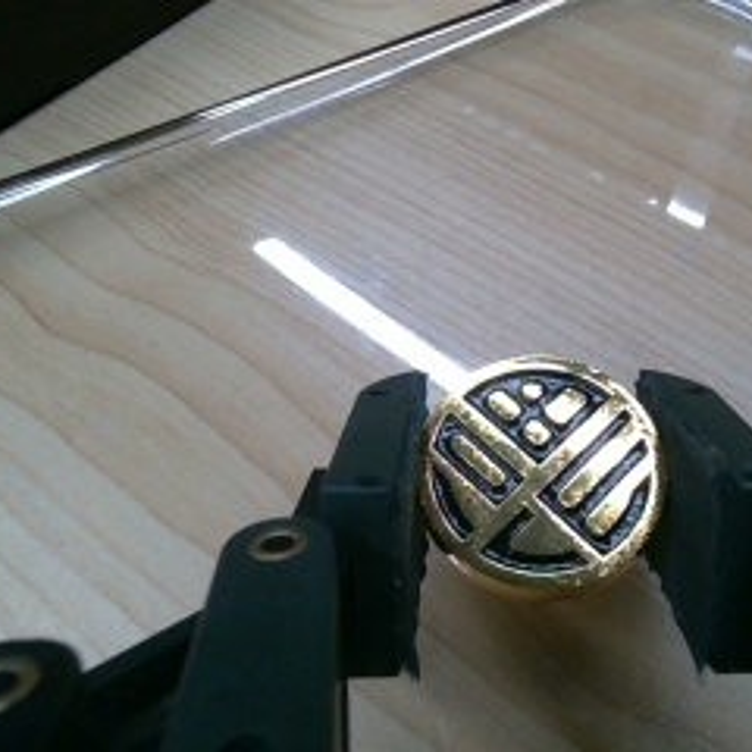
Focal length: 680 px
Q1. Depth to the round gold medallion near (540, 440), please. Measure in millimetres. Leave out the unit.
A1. 83

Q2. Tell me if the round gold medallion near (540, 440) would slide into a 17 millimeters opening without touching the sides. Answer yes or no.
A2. no

